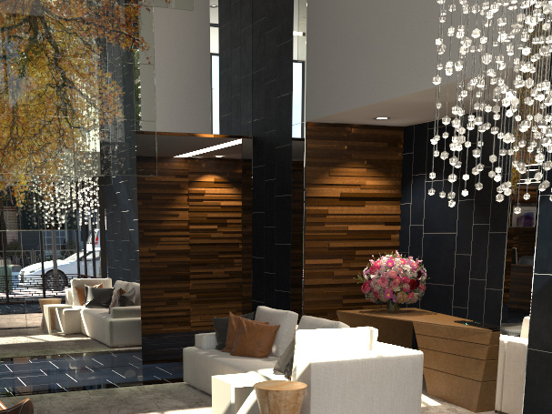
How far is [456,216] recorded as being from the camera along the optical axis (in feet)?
28.9

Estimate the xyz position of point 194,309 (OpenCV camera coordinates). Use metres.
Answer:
(-1.36, 1.67, 13.07)

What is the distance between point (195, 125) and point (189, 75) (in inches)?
22.0

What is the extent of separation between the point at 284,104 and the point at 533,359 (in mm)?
4724

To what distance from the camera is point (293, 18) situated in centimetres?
949

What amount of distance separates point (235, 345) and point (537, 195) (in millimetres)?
3124

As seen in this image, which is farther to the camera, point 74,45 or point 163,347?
point 163,347

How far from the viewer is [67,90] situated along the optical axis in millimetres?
8446

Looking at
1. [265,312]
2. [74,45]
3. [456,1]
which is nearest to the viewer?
[456,1]

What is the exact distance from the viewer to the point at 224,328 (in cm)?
802

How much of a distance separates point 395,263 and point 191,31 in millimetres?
3787

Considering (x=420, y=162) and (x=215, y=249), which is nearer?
(x=420, y=162)

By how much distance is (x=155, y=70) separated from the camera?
985 cm

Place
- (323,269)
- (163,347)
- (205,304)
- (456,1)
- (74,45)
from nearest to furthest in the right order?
(456,1), (74,45), (323,269), (163,347), (205,304)

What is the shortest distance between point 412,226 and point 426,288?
78 centimetres

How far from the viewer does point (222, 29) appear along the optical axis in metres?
10.3

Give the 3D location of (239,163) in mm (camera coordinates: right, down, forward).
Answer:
(-609, -685, 13531)

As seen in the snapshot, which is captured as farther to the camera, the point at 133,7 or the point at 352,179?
the point at 352,179

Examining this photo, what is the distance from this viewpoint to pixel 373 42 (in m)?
8.06

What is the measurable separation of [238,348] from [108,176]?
9.97 feet

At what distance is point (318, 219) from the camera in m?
9.21

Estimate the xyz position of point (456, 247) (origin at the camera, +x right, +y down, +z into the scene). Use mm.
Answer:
(1942, 457, 8793)

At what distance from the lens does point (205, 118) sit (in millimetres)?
10120
